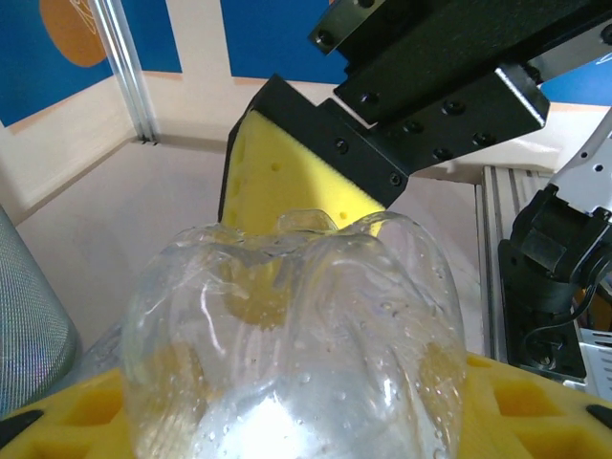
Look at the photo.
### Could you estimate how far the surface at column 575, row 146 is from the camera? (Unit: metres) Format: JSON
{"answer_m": 0.623}

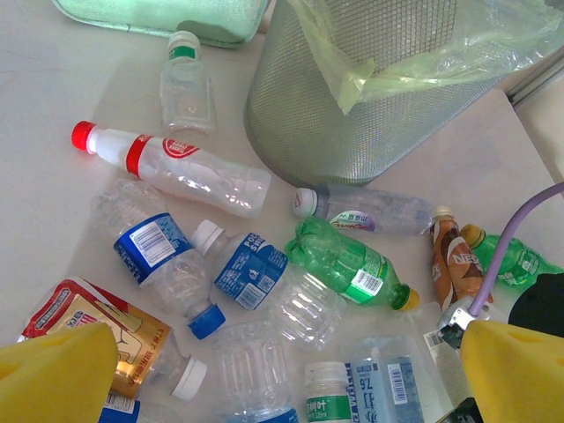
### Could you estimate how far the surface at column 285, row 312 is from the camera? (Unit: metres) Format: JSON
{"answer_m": 0.313}

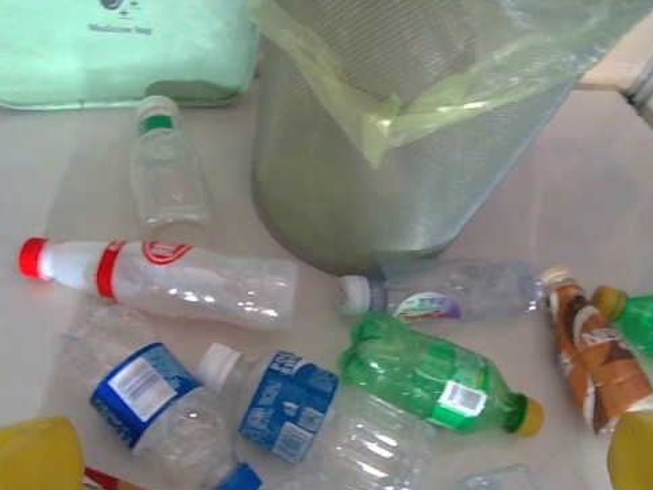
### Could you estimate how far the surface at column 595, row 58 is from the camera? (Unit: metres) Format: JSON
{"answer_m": 0.293}

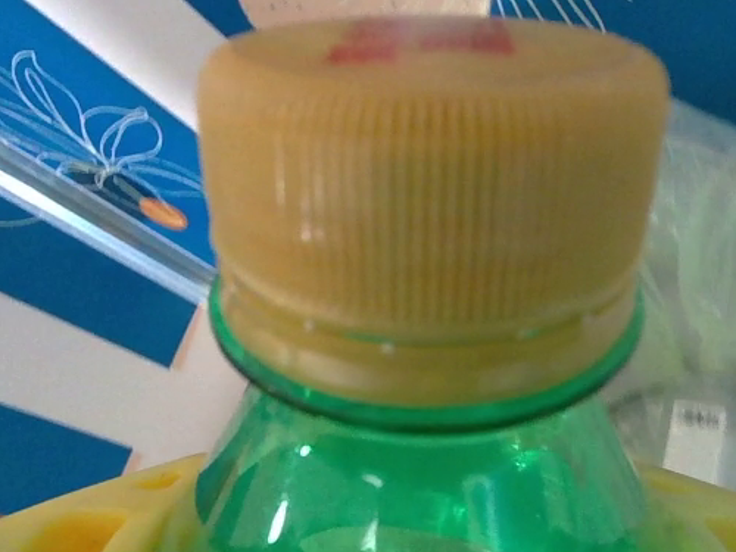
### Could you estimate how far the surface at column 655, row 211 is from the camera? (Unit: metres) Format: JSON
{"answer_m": 0.271}

